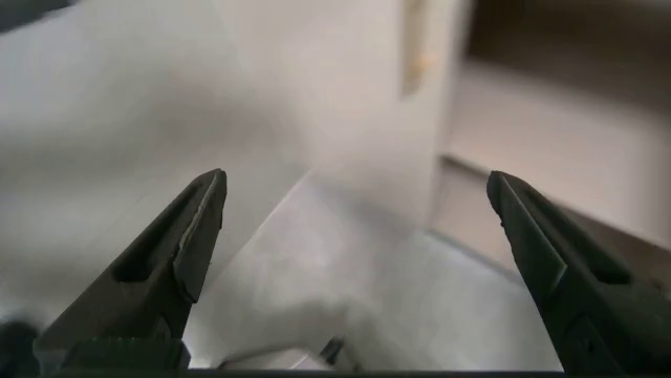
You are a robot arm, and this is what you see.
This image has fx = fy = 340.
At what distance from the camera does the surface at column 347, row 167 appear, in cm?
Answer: Its depth is about 82.5 cm.
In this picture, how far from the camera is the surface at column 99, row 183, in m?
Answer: About 0.612 m.
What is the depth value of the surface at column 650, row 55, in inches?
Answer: It's about 23.1 in away.
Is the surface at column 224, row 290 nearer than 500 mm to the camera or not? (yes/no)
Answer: no
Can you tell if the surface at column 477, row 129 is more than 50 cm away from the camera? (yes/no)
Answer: yes
